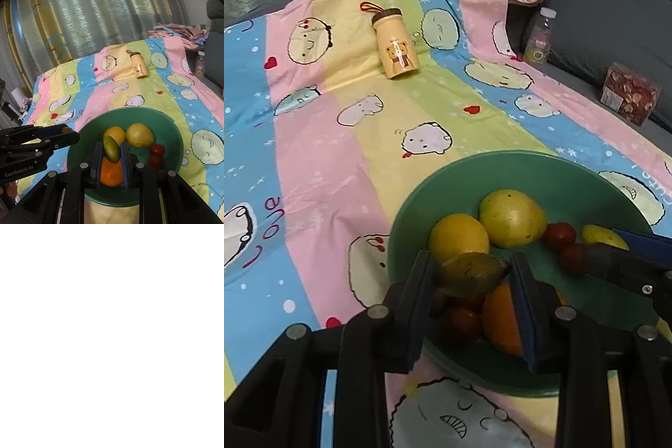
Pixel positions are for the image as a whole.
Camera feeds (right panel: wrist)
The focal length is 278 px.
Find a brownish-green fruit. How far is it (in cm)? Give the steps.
Location: (471, 274)
Edge pixels: (472, 252), (474, 296)
Span in the image = √((474 - 472)² + (296 - 252)²) = 44 px
True span ≈ 1.9 cm
Depth = focal length · true span / span in the image = 278 · 1.9 / 44 = 12.0 cm
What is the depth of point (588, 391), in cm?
4.7
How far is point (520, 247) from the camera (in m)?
0.269
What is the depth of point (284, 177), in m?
0.297
